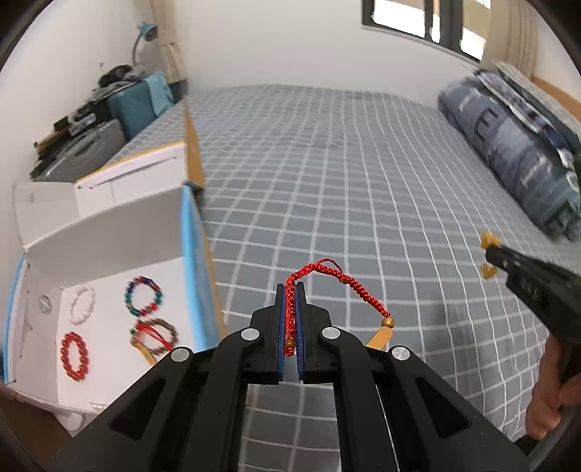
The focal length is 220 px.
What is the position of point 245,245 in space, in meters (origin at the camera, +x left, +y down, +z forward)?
(0.065, 0.010, 0.326)

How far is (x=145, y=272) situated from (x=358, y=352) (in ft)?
1.071

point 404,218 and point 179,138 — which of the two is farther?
point 179,138

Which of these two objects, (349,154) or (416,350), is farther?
(349,154)

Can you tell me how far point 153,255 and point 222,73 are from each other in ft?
3.709

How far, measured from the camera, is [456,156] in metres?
0.606

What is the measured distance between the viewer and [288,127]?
0.687 meters

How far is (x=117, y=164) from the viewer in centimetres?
36.9

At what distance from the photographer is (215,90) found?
95.5cm

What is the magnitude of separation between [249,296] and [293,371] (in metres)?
0.109

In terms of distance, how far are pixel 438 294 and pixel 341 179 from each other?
0.307 metres

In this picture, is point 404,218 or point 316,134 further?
point 316,134

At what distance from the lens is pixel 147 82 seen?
715 millimetres

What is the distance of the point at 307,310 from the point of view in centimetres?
9.2

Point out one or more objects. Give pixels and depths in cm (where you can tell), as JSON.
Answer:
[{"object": "red cord bracelet", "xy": [354, 286]}, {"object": "white box", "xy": [109, 291], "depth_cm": 25.7}]

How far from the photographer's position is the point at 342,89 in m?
0.915

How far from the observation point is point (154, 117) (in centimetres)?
84.5

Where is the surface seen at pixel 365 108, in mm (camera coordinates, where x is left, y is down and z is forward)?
(-328, -558, 800)
